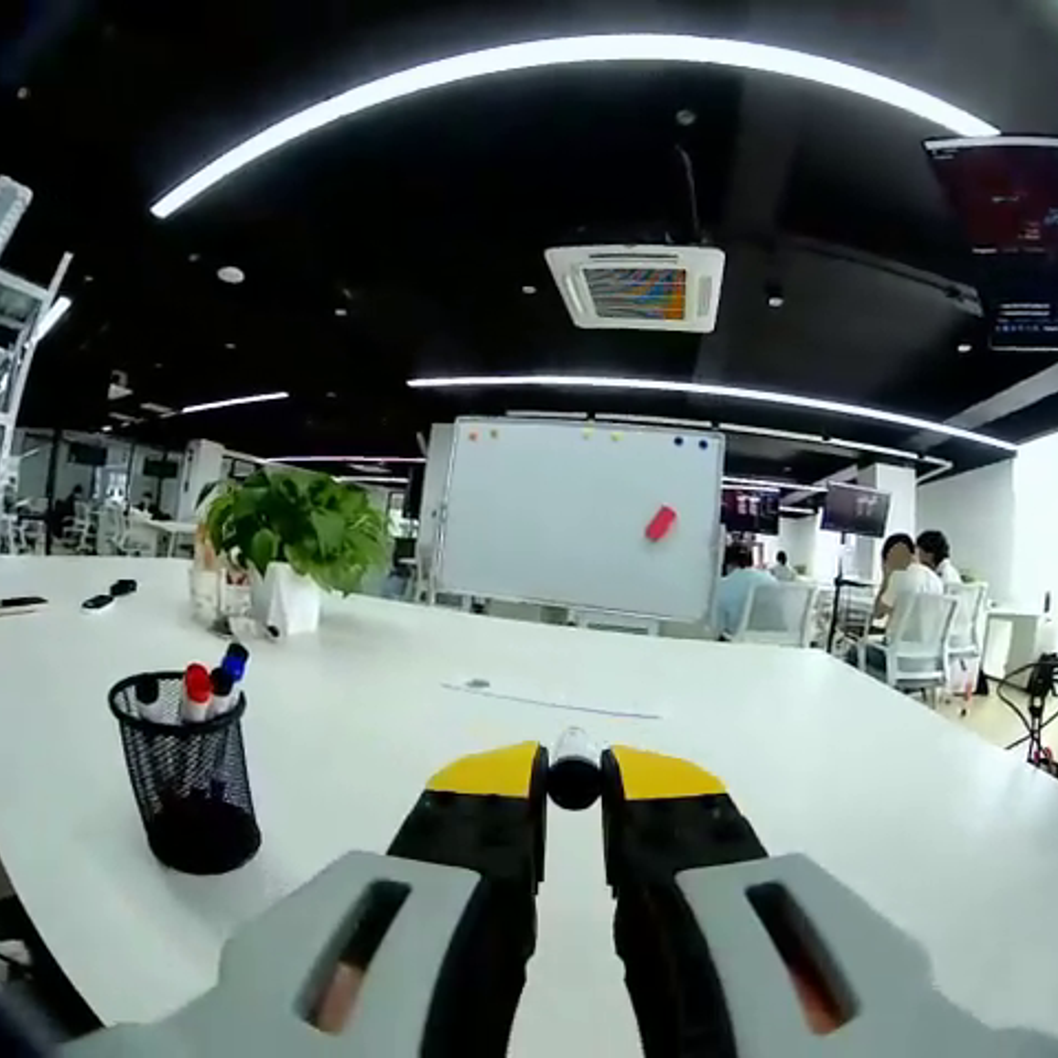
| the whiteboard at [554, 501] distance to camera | 1469mm |
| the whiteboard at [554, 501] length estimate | 886mm |
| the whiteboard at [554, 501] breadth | 588mm |
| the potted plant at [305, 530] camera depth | 677mm |
